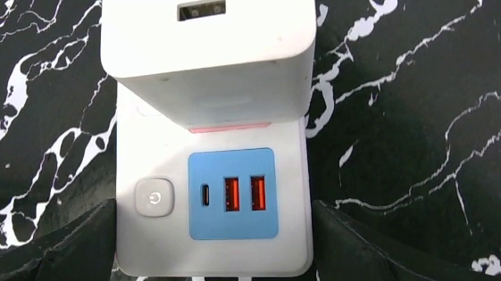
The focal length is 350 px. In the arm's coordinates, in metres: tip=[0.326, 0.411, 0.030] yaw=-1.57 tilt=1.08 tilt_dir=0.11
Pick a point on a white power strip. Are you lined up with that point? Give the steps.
White power strip: at (156, 245)
Spot straight below the gripper: (214, 209)
Error right in the image ≈ -0.019 m
Error up in the image ≈ -0.015 m
Image right, in the arm's axes = (cos(yaw), sin(yaw)) = (cos(-1.57), sin(-1.57)) = (0.001, -1.000)
Image up, in the arm's axes = (-sin(yaw), cos(yaw)) = (1.000, 0.001)
Move = error right × image right + error up × image up = -0.019 × (0.001, -1.000) + (-0.015) × (1.000, 0.001) = (-0.015, 0.019) m
Target = tip + move = (0.326, 0.411) + (-0.015, 0.019) = (0.311, 0.430) m
Length of the move = √((-0.015)² + 0.019²) = 0.024 m
Lined up (within 0.02 m)? 0.024 ≥ 0.02, so no
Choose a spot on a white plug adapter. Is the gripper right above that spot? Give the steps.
White plug adapter: at (210, 26)
Spot straight below the gripper: (214, 209)
Error right in the image ≈ 0.015 m
Error up in the image ≈ 0.038 m
Image right, in the arm's axes = (cos(yaw), sin(yaw)) = (cos(-1.57), sin(-1.57)) = (0.001, -1.000)
Image up, in the arm's axes = (-sin(yaw), cos(yaw)) = (1.000, 0.001)
Move = error right × image right + error up × image up = 0.015 × (0.001, -1.000) + 0.038 × (1.000, 0.001) = (0.038, -0.015) m
Target = tip + move = (0.326, 0.411) + (0.038, -0.015) = (0.364, 0.396) m
Length of the move = √(0.038² + (-0.015)²) = 0.041 m
Lined up (within 0.02 m)? 0.041 ≥ 0.02, so no
